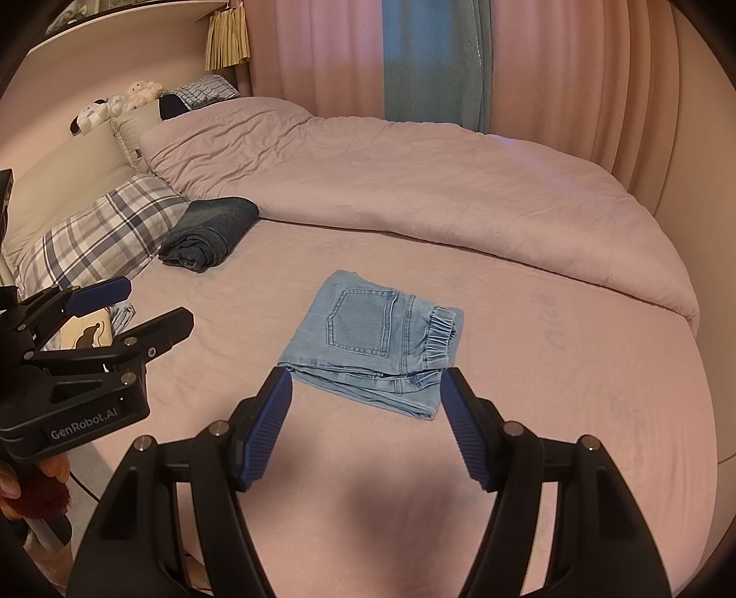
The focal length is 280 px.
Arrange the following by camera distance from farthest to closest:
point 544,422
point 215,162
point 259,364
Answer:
1. point 215,162
2. point 259,364
3. point 544,422

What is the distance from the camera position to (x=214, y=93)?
91.8 centimetres

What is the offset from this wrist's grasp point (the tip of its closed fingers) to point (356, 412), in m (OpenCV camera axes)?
(-0.018, 0.111, 0.243)

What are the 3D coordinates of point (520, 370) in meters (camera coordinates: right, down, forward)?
(0.220, 0.093, 0.364)

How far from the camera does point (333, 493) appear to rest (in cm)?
29.6

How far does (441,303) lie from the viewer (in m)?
0.468

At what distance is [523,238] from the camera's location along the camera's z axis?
493mm

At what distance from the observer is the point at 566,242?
0.455 m

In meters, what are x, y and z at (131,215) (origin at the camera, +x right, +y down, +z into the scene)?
(-0.656, -0.251, 0.552)

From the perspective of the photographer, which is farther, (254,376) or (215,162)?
(215,162)

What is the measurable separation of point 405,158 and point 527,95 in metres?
0.710

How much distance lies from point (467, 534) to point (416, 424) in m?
0.165

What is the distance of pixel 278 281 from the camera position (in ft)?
1.773

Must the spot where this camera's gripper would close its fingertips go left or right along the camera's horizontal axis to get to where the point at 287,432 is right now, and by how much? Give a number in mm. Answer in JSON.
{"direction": "left", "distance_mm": 112}

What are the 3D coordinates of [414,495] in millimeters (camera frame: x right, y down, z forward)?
(55, 229, 285)

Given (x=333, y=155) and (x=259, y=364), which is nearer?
(x=259, y=364)

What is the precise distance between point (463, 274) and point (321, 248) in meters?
0.304

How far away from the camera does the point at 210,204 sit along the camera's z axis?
0.605 m

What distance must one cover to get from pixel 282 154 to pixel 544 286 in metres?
0.874

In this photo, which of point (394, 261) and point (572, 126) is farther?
point (572, 126)

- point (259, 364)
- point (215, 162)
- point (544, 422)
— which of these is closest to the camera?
point (544, 422)

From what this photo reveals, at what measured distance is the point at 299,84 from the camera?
1.014 m

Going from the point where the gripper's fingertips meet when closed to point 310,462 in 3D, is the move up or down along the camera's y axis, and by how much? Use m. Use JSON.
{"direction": "down", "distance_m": 0.166}

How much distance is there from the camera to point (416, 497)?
28.3 cm

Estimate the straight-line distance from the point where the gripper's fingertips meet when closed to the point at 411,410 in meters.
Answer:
0.261

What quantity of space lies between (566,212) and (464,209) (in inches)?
10.18

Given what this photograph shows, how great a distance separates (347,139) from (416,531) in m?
1.080
